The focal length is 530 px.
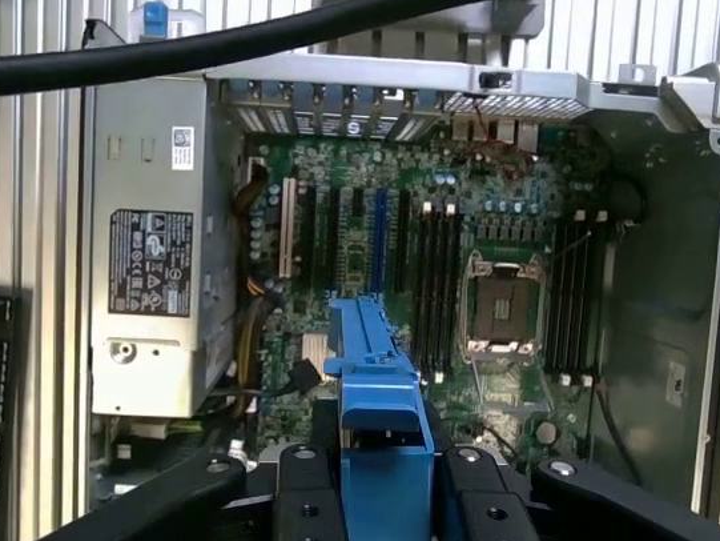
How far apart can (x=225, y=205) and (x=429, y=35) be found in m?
0.25

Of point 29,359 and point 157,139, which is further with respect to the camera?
point 29,359

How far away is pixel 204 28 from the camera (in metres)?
0.34

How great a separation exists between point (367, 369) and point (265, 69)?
23.4 cm

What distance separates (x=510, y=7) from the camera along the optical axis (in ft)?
1.49

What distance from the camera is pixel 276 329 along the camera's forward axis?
0.47 m

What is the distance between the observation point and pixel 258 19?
465mm

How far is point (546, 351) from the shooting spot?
491 mm

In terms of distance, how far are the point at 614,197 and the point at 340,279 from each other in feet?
0.84

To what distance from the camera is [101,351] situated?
0.32m

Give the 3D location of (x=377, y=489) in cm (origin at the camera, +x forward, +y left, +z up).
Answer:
(11.3, -0.4, -4.7)

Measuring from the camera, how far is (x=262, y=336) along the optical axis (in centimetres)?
47.2

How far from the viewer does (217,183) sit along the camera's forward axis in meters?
0.35

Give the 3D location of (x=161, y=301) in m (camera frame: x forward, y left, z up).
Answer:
(0.316, 0.122, -0.019)

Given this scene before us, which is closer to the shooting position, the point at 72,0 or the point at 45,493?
the point at 72,0

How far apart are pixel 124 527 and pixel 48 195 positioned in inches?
18.74

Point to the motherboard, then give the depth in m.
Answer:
(441, 267), 0.477 m

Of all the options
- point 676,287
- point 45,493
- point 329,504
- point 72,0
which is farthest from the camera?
point 45,493
